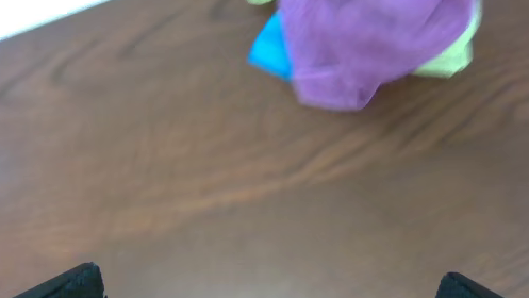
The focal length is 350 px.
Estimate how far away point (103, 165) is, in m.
0.427
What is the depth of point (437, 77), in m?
0.384
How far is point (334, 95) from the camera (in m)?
0.373
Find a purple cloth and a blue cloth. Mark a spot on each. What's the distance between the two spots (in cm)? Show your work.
Purple cloth: at (369, 27), depth ≈ 35.8 cm
Blue cloth: at (267, 58), depth ≈ 41.9 cm
Offset in the image plane ≈ 10.7 cm
Depth offset = 41.9 - 35.8 = 6.1 cm
Distance = √(offset in the image plane² + depth offset²) = √(10.7² + 6.1²) = 12.3 cm
